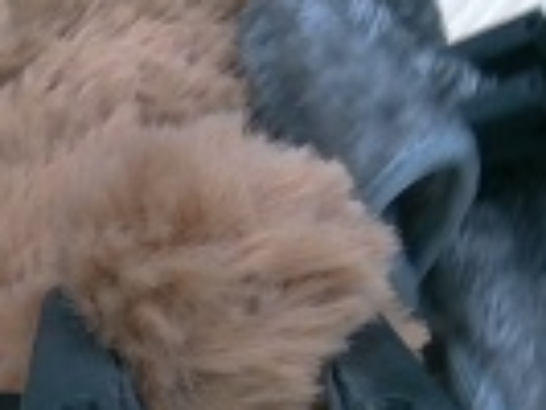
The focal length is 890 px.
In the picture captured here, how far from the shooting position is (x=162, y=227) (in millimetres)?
98

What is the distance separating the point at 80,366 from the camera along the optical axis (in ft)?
0.284

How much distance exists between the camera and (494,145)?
0.651 ft

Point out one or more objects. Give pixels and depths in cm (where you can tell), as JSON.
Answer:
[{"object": "bear", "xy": [75, 198]}, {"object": "grey fleece cloth", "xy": [523, 252], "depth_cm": 20.9}]

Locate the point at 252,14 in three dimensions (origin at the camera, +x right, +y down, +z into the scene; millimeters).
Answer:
(-5, -40, 198)

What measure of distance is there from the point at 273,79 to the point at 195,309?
10.6cm

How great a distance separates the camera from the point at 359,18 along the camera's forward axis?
194 mm

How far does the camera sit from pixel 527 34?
20.9cm

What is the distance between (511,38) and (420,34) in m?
0.021

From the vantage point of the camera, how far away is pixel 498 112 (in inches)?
7.74

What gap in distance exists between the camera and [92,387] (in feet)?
0.272

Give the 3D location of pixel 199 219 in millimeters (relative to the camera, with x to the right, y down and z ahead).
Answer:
(-8, 2, 99)

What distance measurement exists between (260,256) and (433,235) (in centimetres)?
10.9

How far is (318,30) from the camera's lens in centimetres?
19.0
